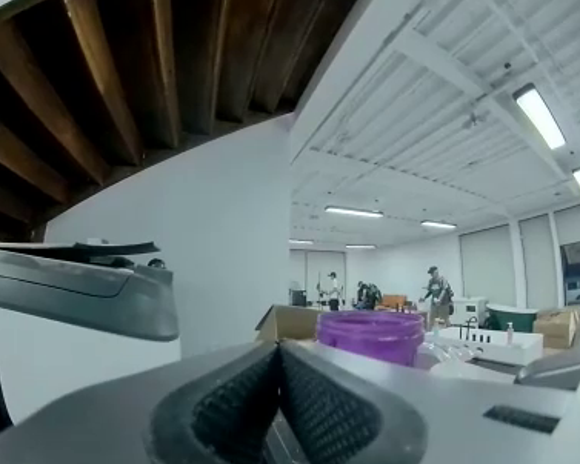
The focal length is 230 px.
How far away from the viewer does point (214, 280) sit, in meters? Number only.
1.55
Give the depth of point (351, 91) relative to the camera. [meters] Number only.
1.50
How much distance separates the camera from point (473, 226), in meters? Number only.
4.67
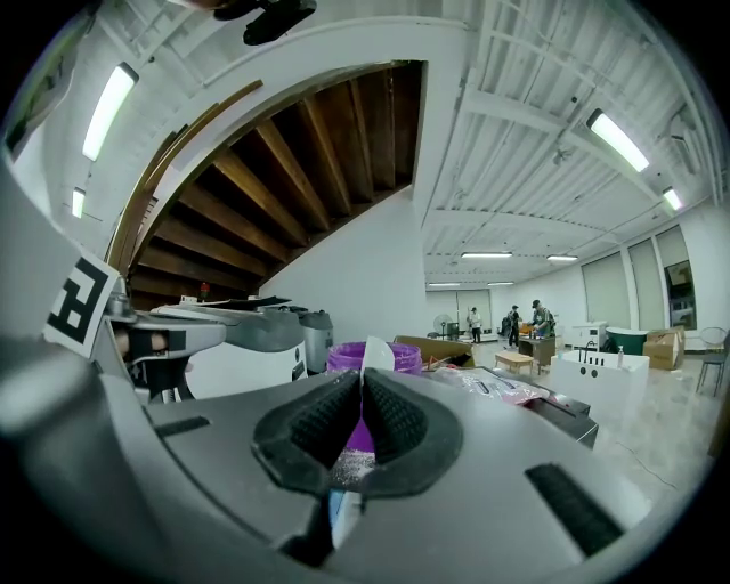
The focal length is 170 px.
How far away from the viewer does point (465, 373) sit, in meters? Number only.
0.35
Give the depth of point (470, 308) relative to the camera. [meters] Number only.
4.46
How much distance separates the camera from point (483, 165), in meters? Number only.
1.43
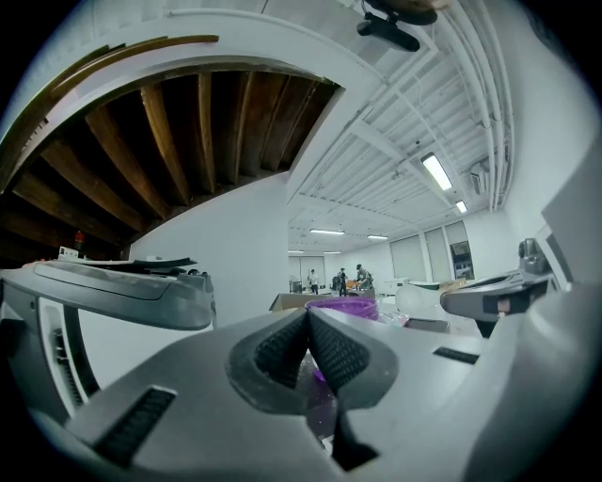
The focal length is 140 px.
How far away from the viewer does point (272, 343) sit, in meters? Number only.
0.07
Give the depth of point (408, 126) relative to the camera. [meters] Number only.
1.20
How much distance separates the camera from point (261, 144), in meters? Number only.
1.15
